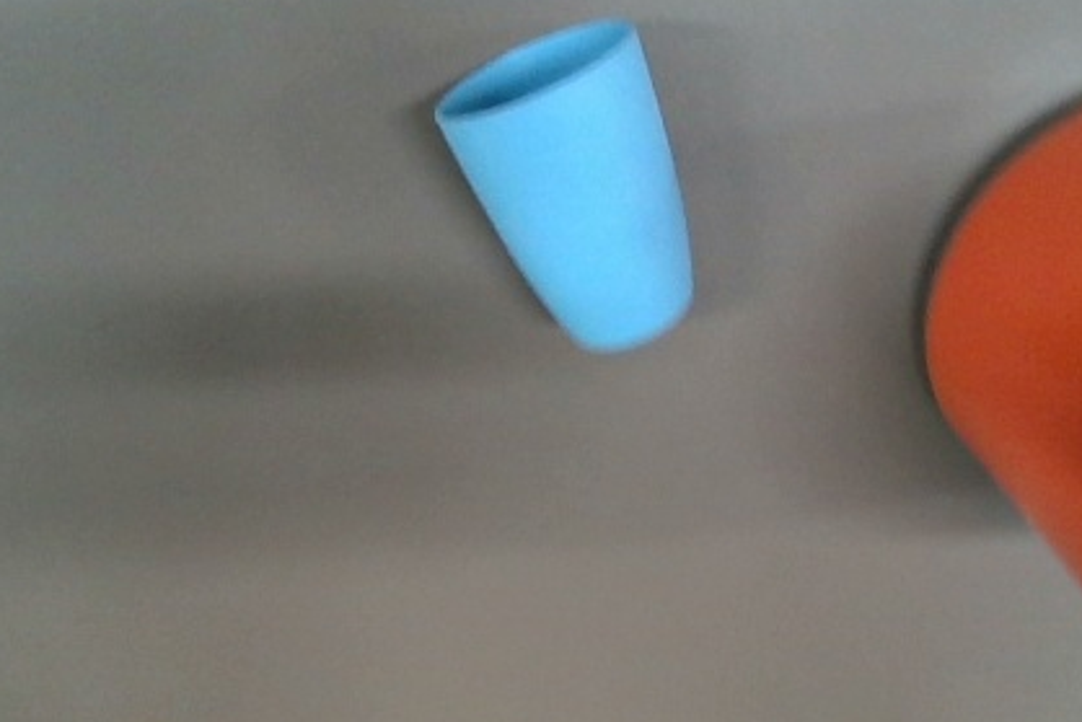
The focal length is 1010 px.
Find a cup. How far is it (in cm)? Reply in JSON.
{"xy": [555, 133], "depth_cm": 33.6}
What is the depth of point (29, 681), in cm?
53.9
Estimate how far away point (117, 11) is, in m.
0.375
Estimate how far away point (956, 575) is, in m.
0.510
